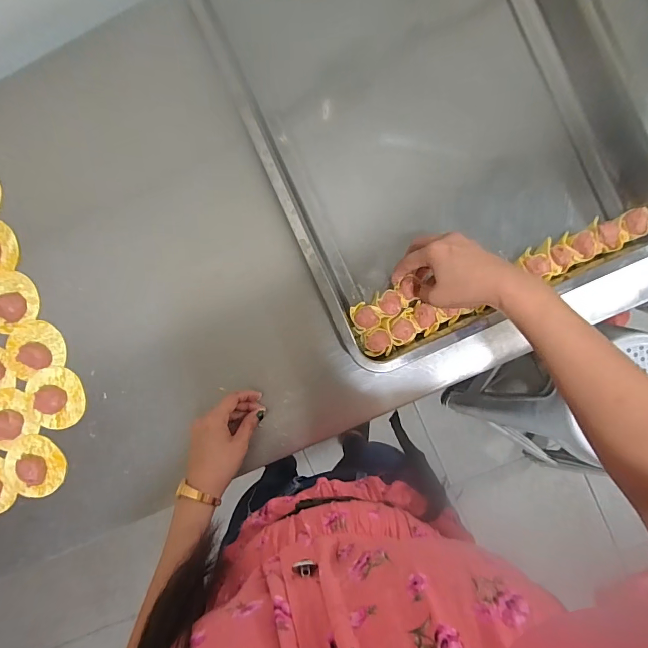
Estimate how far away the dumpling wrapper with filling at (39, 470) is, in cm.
53.1
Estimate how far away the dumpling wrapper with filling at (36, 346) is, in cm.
52.5
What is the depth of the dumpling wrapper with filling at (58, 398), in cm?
52.6
